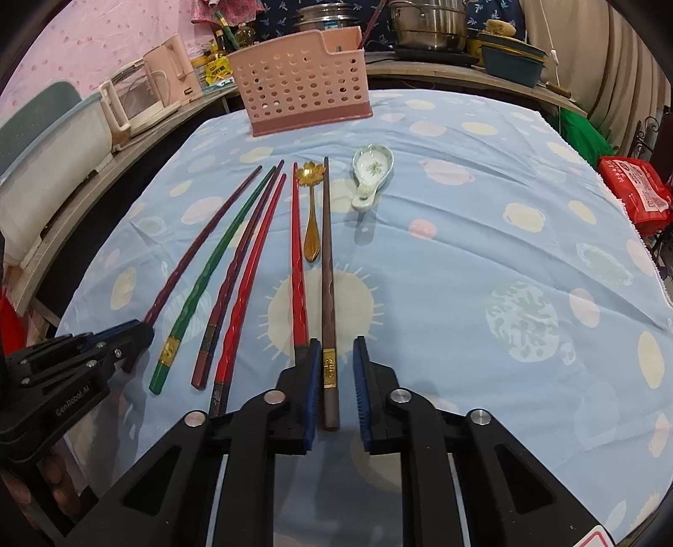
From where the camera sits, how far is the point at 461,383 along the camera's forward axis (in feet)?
0.356

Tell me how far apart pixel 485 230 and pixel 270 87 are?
1.077ft

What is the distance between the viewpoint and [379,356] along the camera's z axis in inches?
4.89

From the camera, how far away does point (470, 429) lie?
0.060 metres

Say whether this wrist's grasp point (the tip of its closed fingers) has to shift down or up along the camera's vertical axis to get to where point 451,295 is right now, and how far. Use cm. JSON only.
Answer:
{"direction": "up", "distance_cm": 2.9}

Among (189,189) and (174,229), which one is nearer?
(174,229)

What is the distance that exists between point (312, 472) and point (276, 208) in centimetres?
19.1

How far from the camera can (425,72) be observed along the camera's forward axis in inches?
18.50

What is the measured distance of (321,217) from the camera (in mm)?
192

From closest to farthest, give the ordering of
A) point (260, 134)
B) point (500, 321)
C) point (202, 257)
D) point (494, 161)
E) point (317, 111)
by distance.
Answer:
1. point (500, 321)
2. point (202, 257)
3. point (494, 161)
4. point (317, 111)
5. point (260, 134)

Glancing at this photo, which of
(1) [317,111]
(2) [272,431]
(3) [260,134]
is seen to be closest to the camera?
(2) [272,431]

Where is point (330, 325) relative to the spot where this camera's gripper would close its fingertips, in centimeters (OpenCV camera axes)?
(-0.5, -1.4, 0.7)

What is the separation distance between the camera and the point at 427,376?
114 millimetres

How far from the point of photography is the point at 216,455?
61 mm

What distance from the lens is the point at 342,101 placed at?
0.300m

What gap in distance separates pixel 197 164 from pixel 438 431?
16.31 inches

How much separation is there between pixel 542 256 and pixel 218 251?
0.240m

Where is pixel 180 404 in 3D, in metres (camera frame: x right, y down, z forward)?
(-0.092, 0.071, 0.120)

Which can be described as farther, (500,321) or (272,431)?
(500,321)

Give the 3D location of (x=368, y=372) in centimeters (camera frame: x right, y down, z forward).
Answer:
(1.1, 3.3, 9.3)

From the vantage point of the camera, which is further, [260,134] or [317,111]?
[260,134]

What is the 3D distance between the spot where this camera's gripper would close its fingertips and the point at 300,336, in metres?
0.023

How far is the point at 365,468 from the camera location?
93 millimetres

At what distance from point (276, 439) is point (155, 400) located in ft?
0.383

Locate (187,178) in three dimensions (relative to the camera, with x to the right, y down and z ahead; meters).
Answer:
(-0.208, -0.144, 0.296)

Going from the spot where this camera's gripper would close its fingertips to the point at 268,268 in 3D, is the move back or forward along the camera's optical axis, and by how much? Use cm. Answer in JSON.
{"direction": "forward", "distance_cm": 4.1}
